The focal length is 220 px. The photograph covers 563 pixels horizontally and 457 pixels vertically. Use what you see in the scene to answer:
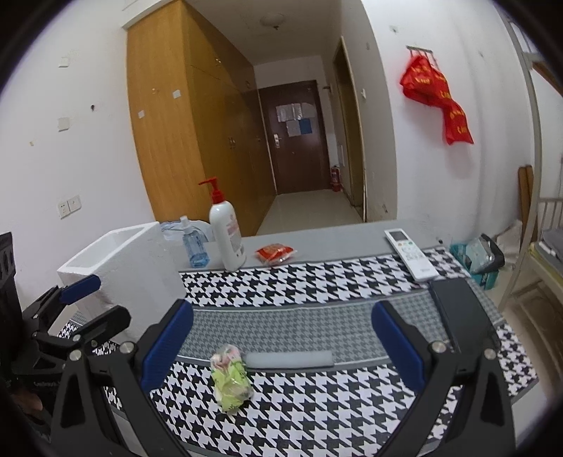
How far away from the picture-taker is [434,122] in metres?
0.944

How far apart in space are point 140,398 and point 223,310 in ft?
1.056

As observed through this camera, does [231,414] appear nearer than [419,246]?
Yes

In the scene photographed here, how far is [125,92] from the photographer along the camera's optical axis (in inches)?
42.70

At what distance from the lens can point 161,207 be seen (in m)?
1.571

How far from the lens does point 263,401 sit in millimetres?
191

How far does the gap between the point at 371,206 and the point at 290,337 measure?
1882 millimetres

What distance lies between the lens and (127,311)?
0.121 m

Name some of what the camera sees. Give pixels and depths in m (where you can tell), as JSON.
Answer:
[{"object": "white foam box", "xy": [130, 271], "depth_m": 0.263}, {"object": "small blue bottle", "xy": [194, 244], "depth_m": 0.480}, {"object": "dark phone", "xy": [461, 316]}, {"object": "grey foam strip", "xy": [289, 359], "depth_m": 0.231}, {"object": "white remote", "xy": [412, 253], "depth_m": 0.359}, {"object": "red snack packet", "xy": [275, 253], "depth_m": 0.444}]

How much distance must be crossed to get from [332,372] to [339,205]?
2.930 meters

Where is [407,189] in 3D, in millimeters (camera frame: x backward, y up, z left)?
(-1176, 318, -798)

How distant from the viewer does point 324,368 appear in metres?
0.221

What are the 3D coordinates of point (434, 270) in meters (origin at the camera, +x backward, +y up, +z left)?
(-0.305, -0.054, -0.267)

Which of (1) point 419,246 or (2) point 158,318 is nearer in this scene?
(2) point 158,318

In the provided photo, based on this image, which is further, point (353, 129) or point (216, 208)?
point (353, 129)

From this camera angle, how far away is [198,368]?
9.50 inches

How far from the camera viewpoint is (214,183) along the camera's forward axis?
15.89 inches

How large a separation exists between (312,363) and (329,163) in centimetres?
381.6
